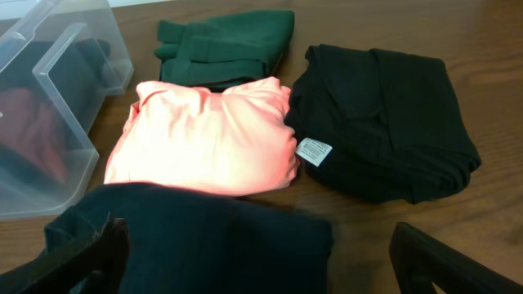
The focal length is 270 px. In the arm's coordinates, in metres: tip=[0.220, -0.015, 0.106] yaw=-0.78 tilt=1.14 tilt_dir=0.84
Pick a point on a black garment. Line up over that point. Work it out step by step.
Black garment: pixel (374, 106)
Where the gripper would land: below the picture
Error right in the picture ≈ 0.094 m
Error up in the picture ≈ 0.147 m
Picture right, in the arm's axes = (cos(yaw), sin(yaw)) = (cos(-0.78), sin(-0.78)) = (0.711, -0.703)
Picture up, in the arm's axes = (-sin(yaw), cos(yaw)) = (0.703, 0.711)
Move = error right × picture right + error up × picture up = 0.094 × (0.711, -0.703) + 0.147 × (0.703, 0.711) = (0.170, 0.038) m
Target = tip + move = (0.220, -0.015) + (0.170, 0.038) = (0.390, 0.023) m
Distance to move = √(0.170² + 0.038²) = 0.174 m
Lined up before the move (within 0.02 m)? 0.174 ≥ 0.02, so no
